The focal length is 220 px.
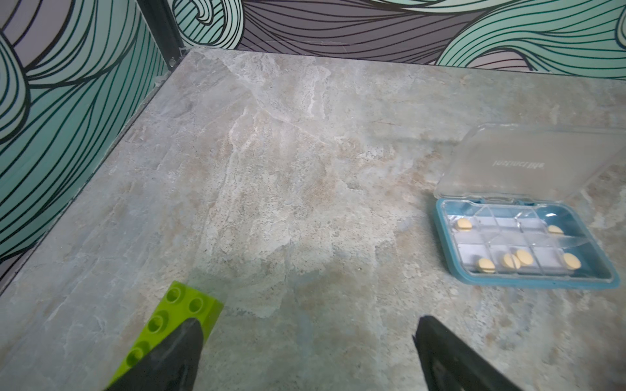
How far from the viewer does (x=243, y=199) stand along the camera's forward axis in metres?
0.205

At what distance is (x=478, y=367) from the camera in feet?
0.211

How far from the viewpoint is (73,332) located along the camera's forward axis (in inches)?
5.80

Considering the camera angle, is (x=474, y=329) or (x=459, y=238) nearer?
(x=474, y=329)

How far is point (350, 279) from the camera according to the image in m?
0.164

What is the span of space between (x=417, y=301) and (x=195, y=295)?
0.501 ft

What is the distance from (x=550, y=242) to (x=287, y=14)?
1.332 feet

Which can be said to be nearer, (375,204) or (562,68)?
(375,204)

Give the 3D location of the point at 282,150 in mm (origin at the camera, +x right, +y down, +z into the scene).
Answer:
(-29, -48, 239)

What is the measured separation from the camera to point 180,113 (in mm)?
278

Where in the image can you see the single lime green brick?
(176,321)

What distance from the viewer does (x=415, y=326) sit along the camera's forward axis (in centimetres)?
14.9

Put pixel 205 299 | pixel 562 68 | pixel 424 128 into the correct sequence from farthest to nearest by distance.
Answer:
1. pixel 562 68
2. pixel 424 128
3. pixel 205 299

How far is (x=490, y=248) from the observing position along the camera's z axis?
0.172 meters

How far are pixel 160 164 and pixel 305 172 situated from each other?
0.154m

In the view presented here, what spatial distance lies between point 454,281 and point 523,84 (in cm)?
32.4

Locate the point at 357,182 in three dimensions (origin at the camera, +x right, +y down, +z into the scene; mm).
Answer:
(48, -14, 215)

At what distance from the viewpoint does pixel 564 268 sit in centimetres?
16.3
